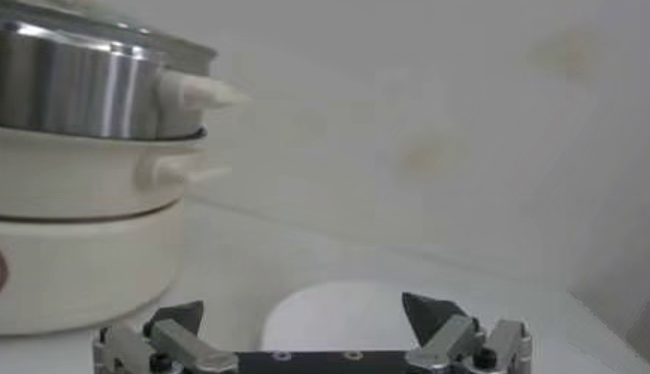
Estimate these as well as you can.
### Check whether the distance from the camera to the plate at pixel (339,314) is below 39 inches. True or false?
true

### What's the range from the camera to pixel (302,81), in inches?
27.7 inches

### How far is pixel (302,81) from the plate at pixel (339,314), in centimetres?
36.7 centimetres

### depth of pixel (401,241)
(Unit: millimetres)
733 millimetres

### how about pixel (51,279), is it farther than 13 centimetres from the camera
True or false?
true

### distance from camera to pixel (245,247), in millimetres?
599 millimetres

